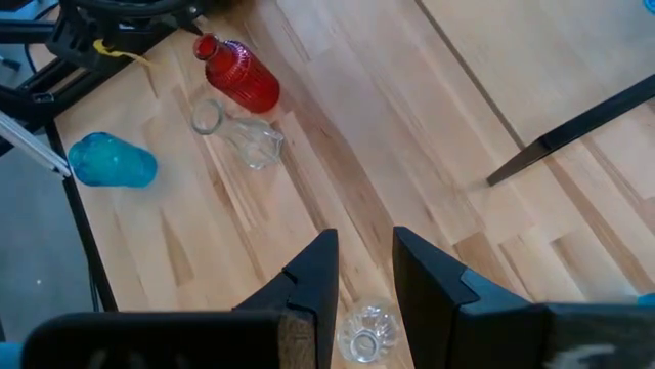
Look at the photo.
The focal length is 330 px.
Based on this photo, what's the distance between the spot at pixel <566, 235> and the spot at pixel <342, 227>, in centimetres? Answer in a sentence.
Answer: The spot at pixel <566, 235> and the spot at pixel <342, 227> sit about 24.6 cm from each other.
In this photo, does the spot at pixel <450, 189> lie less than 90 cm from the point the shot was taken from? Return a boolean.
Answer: True
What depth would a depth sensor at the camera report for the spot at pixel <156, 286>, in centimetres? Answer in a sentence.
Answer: The spot at pixel <156, 286> sits 46.4 cm from the camera.
